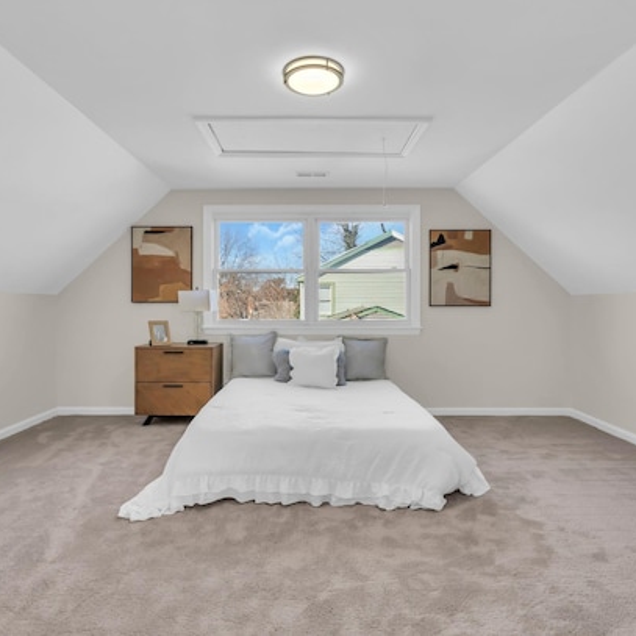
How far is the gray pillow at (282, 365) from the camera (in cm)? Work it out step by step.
Opposite edges: (281, 348), (283, 382)
True size ≈ 28.8 cm
Size in pixels = √((283 - 281)² + (382 - 348)²) = 34 px
Focal length ≈ 490 px
Depth = focal length × true size / size in pixels = 490 × 28.8 / 34 = 415.1 cm
